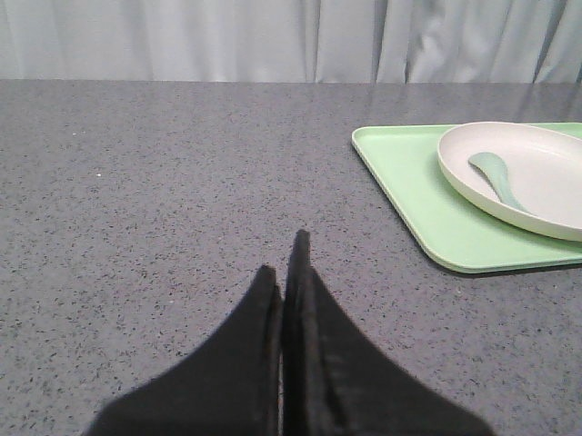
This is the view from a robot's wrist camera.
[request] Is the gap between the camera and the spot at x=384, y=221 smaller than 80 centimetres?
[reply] Yes
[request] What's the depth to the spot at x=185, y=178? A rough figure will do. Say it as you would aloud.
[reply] Forty-seven centimetres
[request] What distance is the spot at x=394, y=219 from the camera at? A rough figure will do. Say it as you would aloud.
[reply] Forty-three centimetres
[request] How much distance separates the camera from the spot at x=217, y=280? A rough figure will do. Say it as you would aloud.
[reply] Thirty-five centimetres
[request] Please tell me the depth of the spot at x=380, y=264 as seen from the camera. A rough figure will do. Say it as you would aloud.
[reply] Thirty-eight centimetres
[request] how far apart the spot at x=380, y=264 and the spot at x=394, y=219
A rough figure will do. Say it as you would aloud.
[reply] Seven centimetres
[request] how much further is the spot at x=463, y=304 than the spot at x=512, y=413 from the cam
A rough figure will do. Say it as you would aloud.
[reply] Seven centimetres
